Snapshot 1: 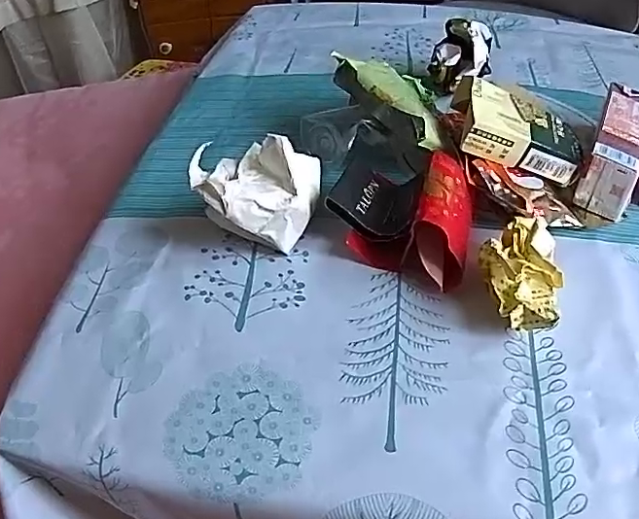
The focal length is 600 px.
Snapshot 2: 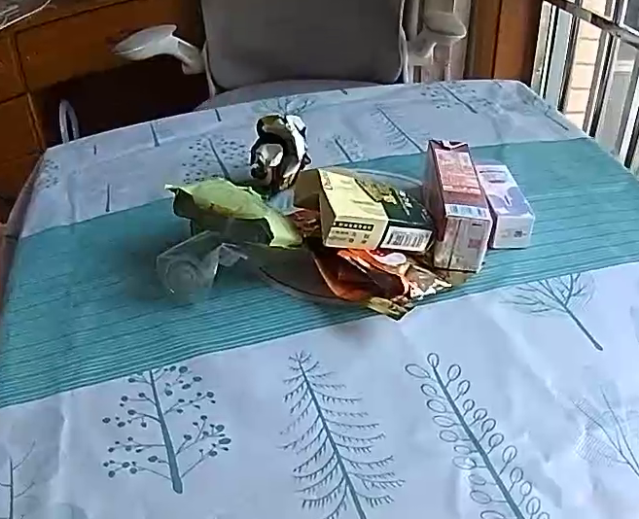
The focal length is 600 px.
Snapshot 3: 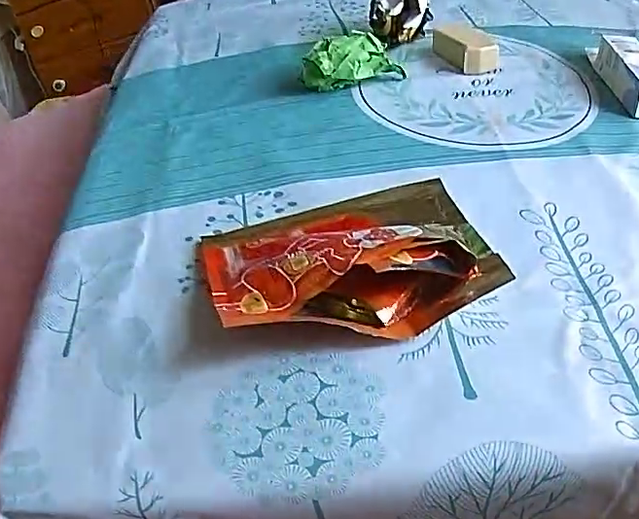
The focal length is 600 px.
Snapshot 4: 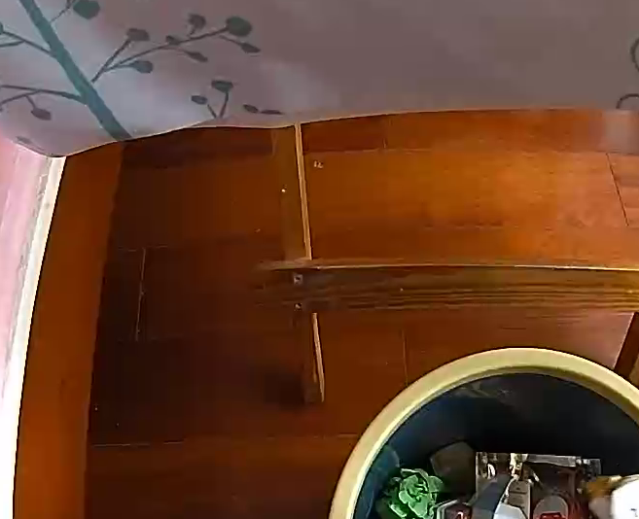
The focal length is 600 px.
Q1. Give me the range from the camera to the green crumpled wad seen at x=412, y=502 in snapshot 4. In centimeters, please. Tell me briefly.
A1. 43.3 cm.

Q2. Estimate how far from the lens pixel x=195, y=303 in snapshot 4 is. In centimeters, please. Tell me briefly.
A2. Roughly 66.4 cm from the viewpoint.

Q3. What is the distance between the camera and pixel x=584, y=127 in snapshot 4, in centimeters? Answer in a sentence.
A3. Pixel x=584, y=127 in snapshot 4 sits about 77.2 cm away.

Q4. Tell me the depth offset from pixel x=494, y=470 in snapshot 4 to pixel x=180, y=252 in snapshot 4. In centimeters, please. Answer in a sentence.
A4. Pixel x=180, y=252 in snapshot 4 is farther by 26.2 cm.

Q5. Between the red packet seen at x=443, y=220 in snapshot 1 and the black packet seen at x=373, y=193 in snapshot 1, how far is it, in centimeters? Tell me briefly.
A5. 7.3 cm

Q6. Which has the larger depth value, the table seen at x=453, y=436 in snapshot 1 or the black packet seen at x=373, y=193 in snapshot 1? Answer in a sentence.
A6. The more distant is the black packet.

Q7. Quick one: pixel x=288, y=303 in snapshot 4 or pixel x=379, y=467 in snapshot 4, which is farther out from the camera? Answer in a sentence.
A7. The farther one is pixel x=288, y=303 in snapshot 4.

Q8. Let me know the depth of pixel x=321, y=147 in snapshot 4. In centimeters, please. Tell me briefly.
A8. 77.0 cm from the camera.

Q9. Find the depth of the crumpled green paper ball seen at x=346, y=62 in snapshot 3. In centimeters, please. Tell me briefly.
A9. Looks like 45.6 cm.

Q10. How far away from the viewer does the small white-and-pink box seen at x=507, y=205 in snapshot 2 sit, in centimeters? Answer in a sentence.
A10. The small white-and-pink box seen at x=507, y=205 in snapshot 2 sits about 49.8 cm away.

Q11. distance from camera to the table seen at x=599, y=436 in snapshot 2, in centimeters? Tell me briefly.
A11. Somewhere near 34.5 cm.

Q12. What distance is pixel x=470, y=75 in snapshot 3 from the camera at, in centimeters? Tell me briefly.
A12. 48.8 cm.

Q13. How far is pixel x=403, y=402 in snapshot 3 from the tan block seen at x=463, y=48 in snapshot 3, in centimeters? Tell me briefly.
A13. Best guess: 33.2 cm.

